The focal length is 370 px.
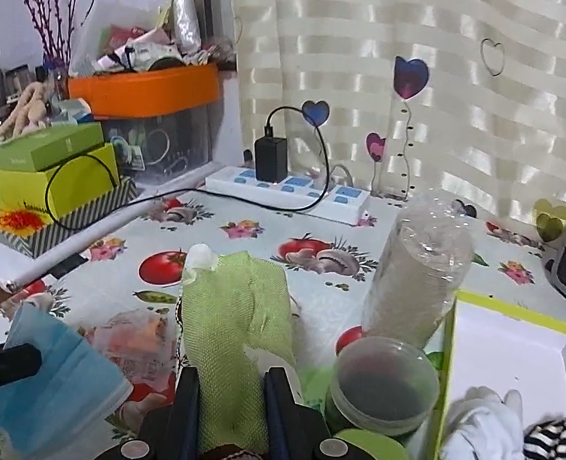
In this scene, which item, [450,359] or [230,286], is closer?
[230,286]

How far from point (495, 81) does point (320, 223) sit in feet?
1.118

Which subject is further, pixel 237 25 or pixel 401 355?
pixel 237 25

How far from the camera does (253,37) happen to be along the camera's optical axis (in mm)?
590

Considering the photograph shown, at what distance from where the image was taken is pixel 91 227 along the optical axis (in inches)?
19.91

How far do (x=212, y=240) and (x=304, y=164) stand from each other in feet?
0.898

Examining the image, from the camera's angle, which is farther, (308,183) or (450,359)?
(308,183)

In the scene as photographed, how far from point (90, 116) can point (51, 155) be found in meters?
0.162

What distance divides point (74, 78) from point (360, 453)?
0.767m

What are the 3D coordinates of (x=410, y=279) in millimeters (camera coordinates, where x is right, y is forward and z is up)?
(92, 248, -33)

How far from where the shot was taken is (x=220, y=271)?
0.153 metres

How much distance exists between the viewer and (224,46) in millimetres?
617

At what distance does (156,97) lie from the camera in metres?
0.547

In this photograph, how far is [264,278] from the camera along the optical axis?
161 millimetres

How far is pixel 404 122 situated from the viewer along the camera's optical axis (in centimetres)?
52.9

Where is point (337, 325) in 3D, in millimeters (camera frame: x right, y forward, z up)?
(51, 326, -87)

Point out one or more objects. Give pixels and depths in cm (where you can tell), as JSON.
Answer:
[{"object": "round lidded tub", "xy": [385, 388], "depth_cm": 19.7}, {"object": "face mask", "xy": [60, 382], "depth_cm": 16.7}, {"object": "clear bottle", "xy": [421, 276]}, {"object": "rolled green cloth", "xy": [234, 329], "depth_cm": 12.7}, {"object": "orange-lidded bin", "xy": [142, 86], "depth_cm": 53.0}]

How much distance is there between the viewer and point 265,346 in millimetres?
126
